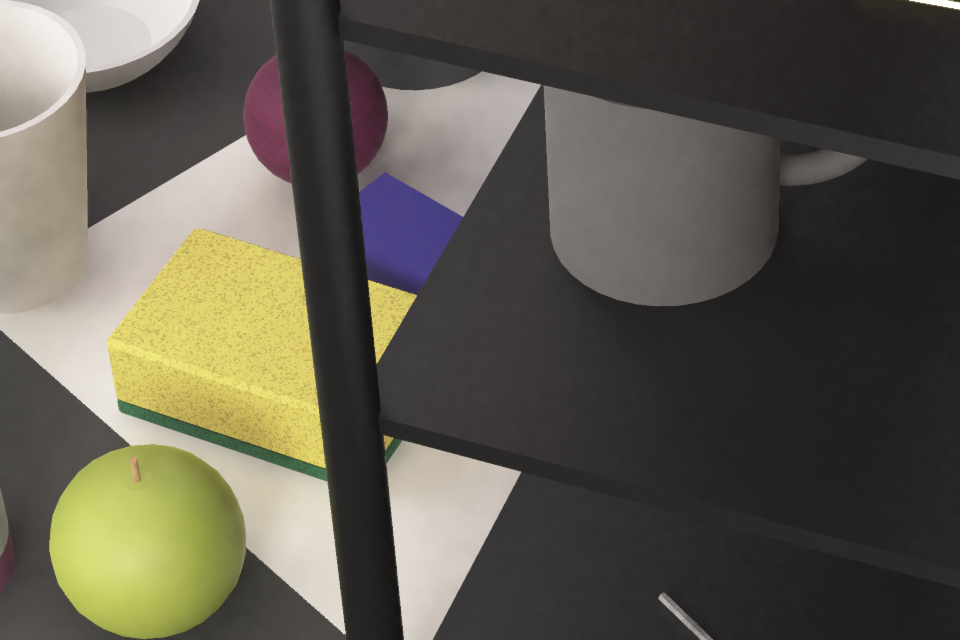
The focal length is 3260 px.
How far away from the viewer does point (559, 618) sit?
111.9 cm

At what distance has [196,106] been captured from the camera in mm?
1331

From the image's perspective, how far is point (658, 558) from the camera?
3.729 feet

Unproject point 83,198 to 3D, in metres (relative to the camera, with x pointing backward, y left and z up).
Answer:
(-1.237, 0.150, 0.046)

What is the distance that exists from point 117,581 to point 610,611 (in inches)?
6.66

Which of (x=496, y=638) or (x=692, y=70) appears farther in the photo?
(x=496, y=638)

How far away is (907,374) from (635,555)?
187 mm

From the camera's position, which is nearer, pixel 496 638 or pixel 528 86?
pixel 496 638

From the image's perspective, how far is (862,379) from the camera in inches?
38.54

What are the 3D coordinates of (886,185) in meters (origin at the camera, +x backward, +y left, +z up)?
(-1.039, -0.130, 0.043)

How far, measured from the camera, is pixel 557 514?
3.784 ft

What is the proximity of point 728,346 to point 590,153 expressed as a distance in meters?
0.074

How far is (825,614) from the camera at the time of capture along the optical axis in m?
1.115

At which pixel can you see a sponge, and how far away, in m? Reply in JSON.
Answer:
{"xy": [234, 351], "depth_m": 1.176}

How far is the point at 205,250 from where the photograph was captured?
1214 mm

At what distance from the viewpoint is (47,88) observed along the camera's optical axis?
4.078 ft

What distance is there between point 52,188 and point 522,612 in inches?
9.62

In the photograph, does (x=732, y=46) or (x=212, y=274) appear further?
(x=212, y=274)
